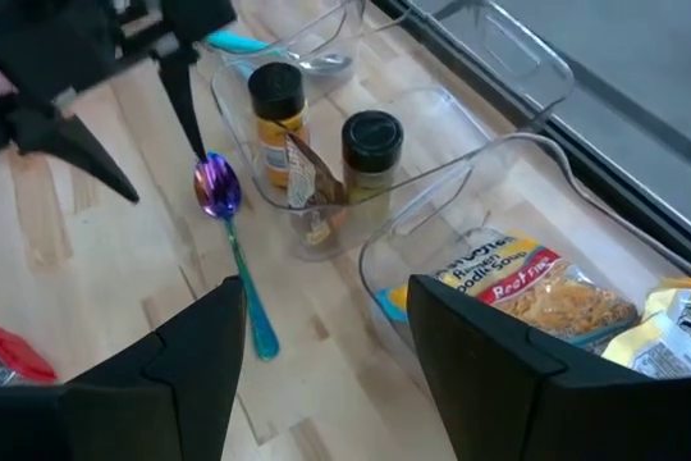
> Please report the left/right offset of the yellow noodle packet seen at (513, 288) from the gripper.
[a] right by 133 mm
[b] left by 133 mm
a
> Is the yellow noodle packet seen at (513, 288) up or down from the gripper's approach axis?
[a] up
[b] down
b
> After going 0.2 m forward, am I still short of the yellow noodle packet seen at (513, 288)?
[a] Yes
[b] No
b
